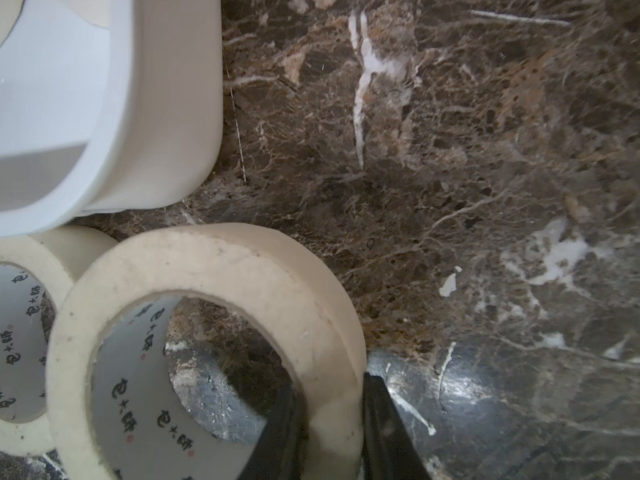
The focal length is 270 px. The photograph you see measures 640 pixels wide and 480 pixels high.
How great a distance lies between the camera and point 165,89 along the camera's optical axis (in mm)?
92

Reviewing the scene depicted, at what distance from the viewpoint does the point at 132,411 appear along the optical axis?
114 millimetres

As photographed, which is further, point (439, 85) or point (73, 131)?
point (73, 131)

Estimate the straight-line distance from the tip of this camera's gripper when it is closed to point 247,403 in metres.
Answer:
0.08

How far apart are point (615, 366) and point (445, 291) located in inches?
2.92

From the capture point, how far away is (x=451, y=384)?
0.415 feet

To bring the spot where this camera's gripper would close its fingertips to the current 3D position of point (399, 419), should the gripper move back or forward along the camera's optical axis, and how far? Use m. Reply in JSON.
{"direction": "back", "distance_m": 0.023}

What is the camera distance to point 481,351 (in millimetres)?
122

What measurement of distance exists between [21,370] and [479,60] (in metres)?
0.30

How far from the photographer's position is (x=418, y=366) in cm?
13.0

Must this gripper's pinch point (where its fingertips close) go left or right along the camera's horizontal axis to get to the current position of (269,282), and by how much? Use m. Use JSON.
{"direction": "left", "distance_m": 0.020}

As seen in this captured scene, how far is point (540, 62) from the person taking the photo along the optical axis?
0.365 ft

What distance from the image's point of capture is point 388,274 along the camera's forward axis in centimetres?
13.2

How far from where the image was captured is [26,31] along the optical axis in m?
0.18

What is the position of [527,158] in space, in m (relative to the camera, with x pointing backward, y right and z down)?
(-0.114, 0.092, -0.034)

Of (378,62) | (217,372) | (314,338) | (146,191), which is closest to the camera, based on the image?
(314,338)

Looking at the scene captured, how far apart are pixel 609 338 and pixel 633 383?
2.0cm

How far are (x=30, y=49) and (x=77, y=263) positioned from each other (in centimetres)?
14.7

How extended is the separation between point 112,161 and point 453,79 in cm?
13.7

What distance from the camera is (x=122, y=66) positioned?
78 mm

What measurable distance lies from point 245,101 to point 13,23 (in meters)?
0.17

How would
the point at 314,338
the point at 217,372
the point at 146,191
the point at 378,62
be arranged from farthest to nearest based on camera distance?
the point at 217,372
the point at 378,62
the point at 146,191
the point at 314,338

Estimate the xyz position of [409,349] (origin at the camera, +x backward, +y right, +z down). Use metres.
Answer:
(-0.131, 0.045, 0.050)

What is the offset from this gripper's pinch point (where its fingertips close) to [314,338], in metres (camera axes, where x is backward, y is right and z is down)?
(0.015, -0.007, -0.023)

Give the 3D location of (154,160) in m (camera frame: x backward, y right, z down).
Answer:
(-0.098, -0.058, -0.026)

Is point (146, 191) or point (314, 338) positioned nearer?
point (314, 338)

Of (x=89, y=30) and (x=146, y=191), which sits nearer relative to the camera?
(x=146, y=191)
